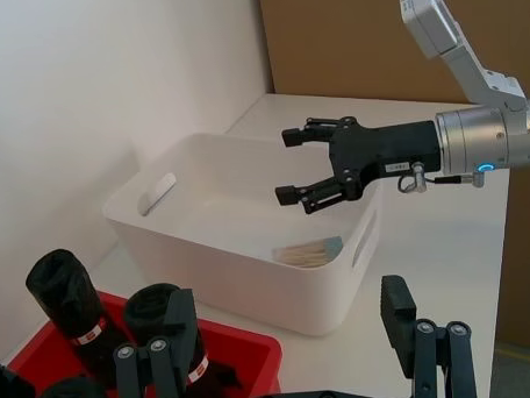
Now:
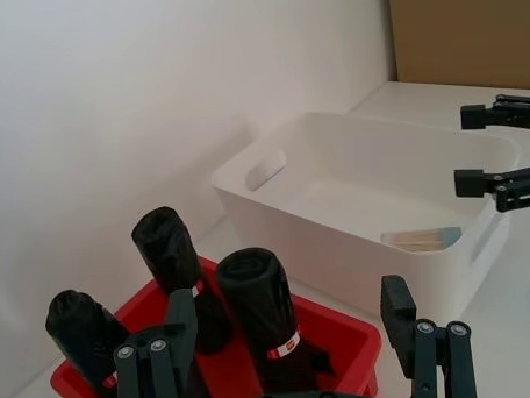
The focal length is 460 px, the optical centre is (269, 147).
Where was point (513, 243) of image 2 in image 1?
[382, 242]
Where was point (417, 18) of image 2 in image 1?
[289, 36]
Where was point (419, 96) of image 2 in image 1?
[294, 108]
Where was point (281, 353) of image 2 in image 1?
[192, 379]
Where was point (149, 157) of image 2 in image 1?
[31, 193]
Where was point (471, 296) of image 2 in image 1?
[352, 295]
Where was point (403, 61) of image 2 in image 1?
[277, 73]
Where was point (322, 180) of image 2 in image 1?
[211, 198]
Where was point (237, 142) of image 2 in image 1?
[124, 167]
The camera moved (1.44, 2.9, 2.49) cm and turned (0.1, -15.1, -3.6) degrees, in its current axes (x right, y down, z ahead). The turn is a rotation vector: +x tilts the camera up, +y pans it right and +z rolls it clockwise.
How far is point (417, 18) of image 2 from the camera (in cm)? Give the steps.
In image 1: (289, 36)
Lens distortion: small
Corrected for the turn = (289, 36) rotated by (-0.1, 15.1, 3.6) degrees = (422, 37)
Parallax in y = 37 - 18 = 19 px
Pixels from centre = 37 - 147 = -110 px
Depth = (focal length * move down - pixels from centre * move ahead) / parallax = (460 * 2.9 - (-110) * 2.49) / 19 = (1334 - (-273.9)) / 19 = 1607.9 / 19 = 84.6 cm
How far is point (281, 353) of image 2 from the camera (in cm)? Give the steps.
In image 1: (192, 379)
Lens distortion: small
Corrected for the turn = (192, 379) rotated by (-0.1, 15.1, 3.6) degrees = (300, 376)
Parallax in y = 376 - 353 = 23 px
Pixels from centre = 376 - 147 = 229 px
Depth = (focal length * move down - pixels from centre * move ahead) / parallax = (460 * 2.9 - 229 * 2.49) / 23 = (1334 - 570.21) / 23 = 763.79 / 23 = 33.2 cm
